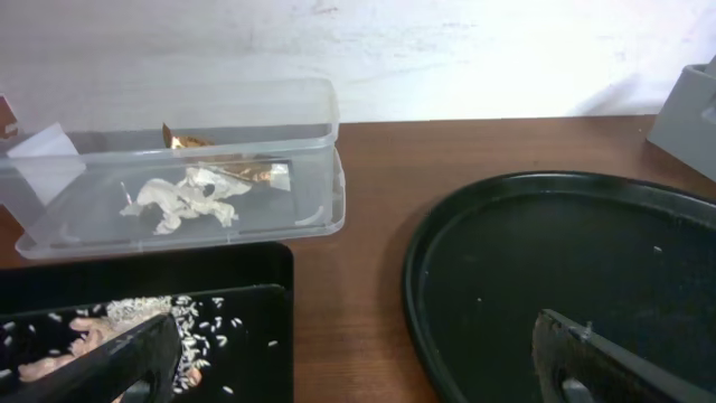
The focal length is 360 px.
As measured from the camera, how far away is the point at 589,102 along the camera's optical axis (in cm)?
57.9

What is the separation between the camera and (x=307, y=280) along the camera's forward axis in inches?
12.69

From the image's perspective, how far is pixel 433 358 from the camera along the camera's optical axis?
246mm

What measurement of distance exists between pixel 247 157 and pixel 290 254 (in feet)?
0.30

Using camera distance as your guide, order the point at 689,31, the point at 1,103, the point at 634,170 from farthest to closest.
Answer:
1. the point at 1,103
2. the point at 689,31
3. the point at 634,170

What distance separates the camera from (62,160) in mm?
301

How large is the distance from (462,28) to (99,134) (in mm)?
597

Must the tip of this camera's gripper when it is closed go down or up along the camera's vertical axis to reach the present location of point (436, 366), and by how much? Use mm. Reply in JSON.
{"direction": "down", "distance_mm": 75}

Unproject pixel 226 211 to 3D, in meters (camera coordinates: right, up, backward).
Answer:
(-0.134, -0.007, -0.365)

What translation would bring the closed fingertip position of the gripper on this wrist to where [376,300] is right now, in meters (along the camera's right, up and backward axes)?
(0.015, -0.046, -0.207)

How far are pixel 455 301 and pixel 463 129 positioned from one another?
35.8 centimetres

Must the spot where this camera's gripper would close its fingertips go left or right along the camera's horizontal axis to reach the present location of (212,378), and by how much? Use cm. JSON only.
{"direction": "left", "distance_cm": 10.0}

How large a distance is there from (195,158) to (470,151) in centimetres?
36.4

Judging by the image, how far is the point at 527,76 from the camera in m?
0.56

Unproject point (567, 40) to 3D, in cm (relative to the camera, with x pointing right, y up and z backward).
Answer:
(30.6, 24.0, -53.0)

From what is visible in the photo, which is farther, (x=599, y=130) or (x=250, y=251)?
(x=599, y=130)

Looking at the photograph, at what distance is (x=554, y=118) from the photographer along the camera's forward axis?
0.61 meters

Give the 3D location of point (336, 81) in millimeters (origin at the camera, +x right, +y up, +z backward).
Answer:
(-38, 197, -582)

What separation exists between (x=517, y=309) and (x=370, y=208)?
0.18 metres

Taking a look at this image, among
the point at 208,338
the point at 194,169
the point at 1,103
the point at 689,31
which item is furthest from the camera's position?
the point at 1,103

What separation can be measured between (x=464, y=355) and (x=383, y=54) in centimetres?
45.2

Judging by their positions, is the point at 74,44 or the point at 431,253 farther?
the point at 74,44

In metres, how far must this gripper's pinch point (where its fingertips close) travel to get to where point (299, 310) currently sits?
0.21

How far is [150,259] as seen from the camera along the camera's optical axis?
293 millimetres

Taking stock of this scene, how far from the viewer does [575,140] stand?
21.35 inches

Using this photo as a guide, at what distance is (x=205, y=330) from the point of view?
276mm

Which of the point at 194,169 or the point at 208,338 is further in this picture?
the point at 194,169
